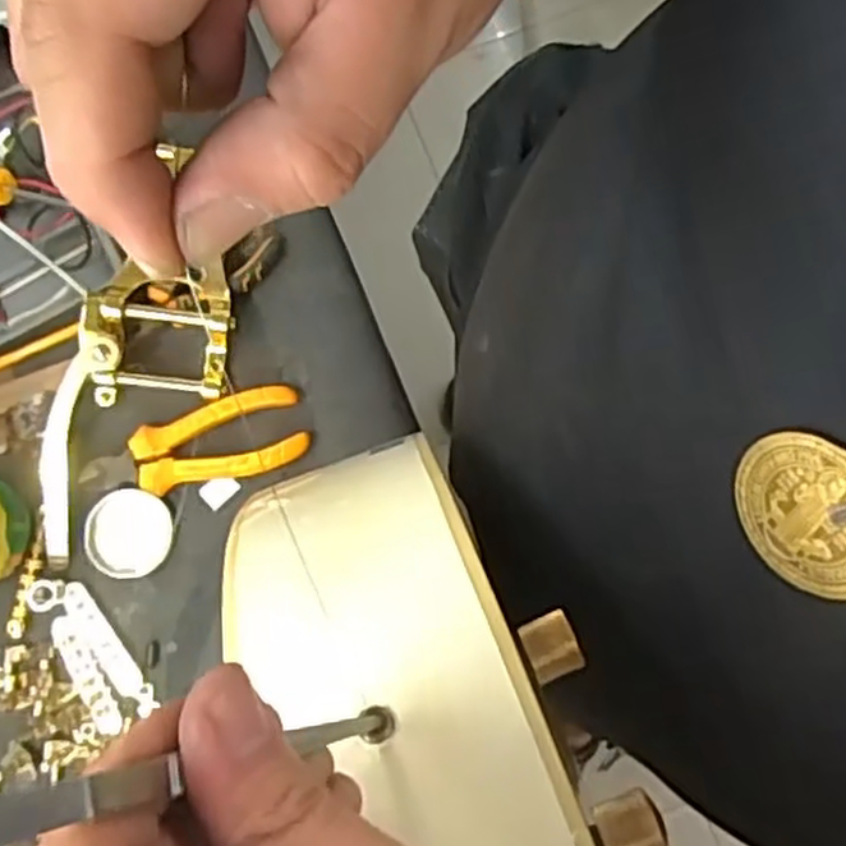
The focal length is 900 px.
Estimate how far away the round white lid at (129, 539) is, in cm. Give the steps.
Edges: (129, 487), (129, 581)
Real size ≈ 6.5 cm
Size in pixels = 581 - 487 = 94 px
Distance from the camera = focal length * real size / size in pixels = 900 * 6.5 / 94 = 62.2 cm
